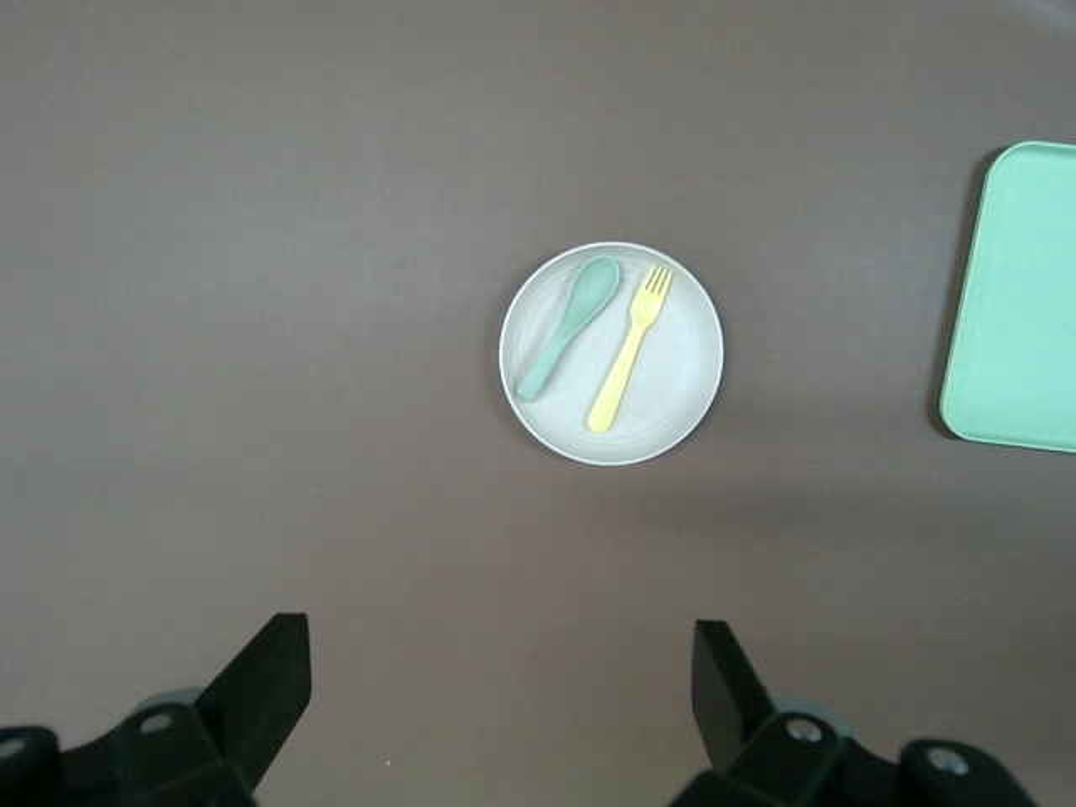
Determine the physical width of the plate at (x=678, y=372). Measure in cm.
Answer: 20.1cm
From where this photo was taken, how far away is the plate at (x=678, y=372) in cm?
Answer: 59.2cm
